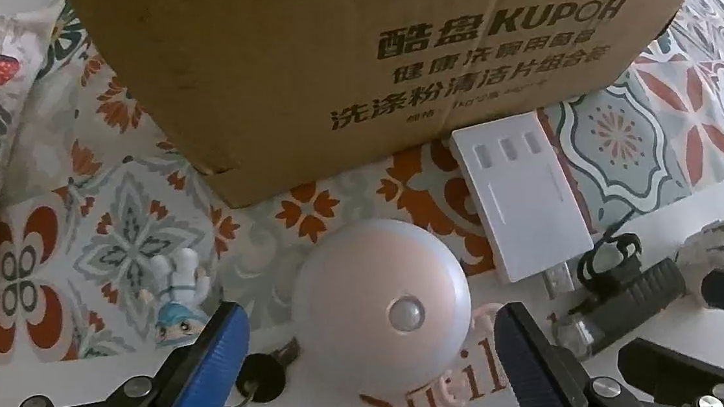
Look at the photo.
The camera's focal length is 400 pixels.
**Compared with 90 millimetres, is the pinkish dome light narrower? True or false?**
true

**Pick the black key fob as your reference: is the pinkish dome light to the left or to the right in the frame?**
right

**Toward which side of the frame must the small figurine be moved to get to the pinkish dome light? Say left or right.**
right

